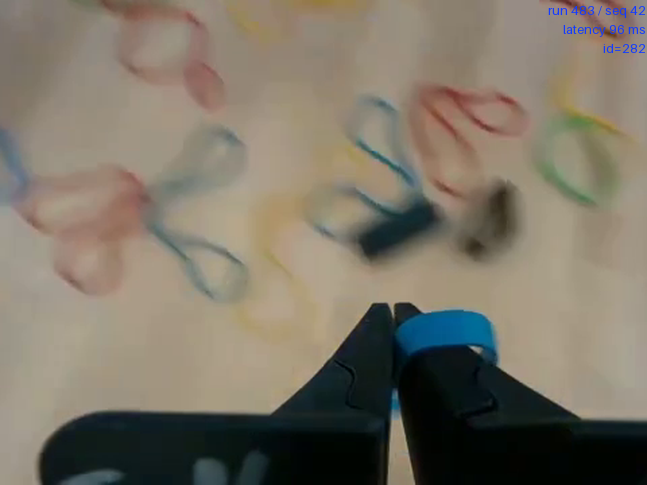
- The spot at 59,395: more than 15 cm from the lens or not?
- Yes.
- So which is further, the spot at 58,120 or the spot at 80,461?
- The spot at 58,120.
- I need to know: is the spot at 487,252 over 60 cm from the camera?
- No.
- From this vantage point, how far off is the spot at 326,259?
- Around 28 cm.
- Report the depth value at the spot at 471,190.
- Around 30 cm.
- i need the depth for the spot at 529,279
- Around 28 cm.
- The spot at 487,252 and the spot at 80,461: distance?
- Around 28 cm.
